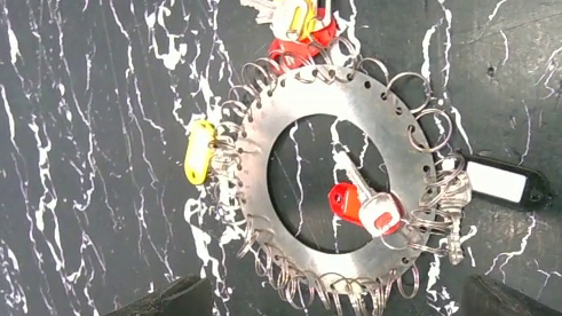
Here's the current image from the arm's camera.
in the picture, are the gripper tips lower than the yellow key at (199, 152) yes
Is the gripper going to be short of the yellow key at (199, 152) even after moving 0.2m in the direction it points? no
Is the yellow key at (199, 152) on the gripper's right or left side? left
